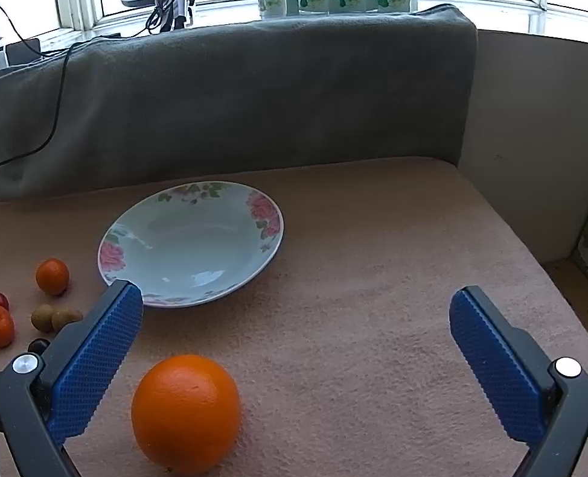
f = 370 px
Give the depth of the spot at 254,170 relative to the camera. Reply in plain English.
The depth is 17.6 inches.
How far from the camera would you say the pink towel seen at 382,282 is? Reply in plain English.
12.2 inches or so.
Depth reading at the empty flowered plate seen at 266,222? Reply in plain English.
The empty flowered plate seen at 266,222 sits about 13.8 inches away.
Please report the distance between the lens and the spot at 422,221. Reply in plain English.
14.4 inches, roughly.
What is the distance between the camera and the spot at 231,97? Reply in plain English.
Around 15.0 inches.
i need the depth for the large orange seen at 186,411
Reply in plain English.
Roughly 6.9 inches.
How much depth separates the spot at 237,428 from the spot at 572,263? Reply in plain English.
Estimated 15.9 inches.
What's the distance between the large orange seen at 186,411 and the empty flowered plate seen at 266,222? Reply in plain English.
They're about 8.2 inches apart.
